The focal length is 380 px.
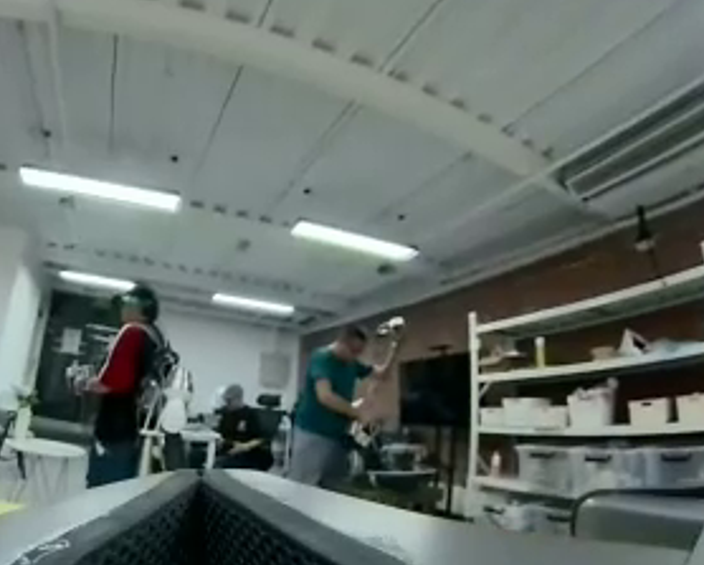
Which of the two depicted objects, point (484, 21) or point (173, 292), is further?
point (173, 292)

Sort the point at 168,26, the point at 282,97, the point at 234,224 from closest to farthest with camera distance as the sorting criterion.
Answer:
the point at 168,26 → the point at 282,97 → the point at 234,224

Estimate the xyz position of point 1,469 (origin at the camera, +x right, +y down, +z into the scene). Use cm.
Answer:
(-313.9, 190.4, 237.9)

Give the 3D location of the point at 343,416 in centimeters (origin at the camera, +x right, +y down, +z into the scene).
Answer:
(-2.6, 86.7, 250.3)

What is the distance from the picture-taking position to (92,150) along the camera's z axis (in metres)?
2.44

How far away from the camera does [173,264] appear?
190.62 inches

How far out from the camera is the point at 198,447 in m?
3.47

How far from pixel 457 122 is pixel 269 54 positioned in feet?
4.01

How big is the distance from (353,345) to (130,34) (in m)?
2.27

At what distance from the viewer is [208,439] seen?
3105 mm

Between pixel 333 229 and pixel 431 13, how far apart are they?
179.8 cm

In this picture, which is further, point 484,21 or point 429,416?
point 429,416

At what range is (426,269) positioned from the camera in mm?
4854

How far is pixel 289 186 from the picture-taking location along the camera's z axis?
321.3cm

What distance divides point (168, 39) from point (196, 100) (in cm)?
67.1

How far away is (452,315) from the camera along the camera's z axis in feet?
15.55

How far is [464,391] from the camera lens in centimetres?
399.1

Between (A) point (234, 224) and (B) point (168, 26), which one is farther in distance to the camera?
(A) point (234, 224)

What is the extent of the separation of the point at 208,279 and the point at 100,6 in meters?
4.17

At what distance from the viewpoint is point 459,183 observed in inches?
129.22

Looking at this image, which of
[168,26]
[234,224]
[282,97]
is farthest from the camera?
[234,224]

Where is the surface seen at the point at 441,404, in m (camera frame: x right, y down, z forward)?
(0.966, 1.234, 4.123)

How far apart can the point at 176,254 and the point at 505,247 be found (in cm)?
387.1
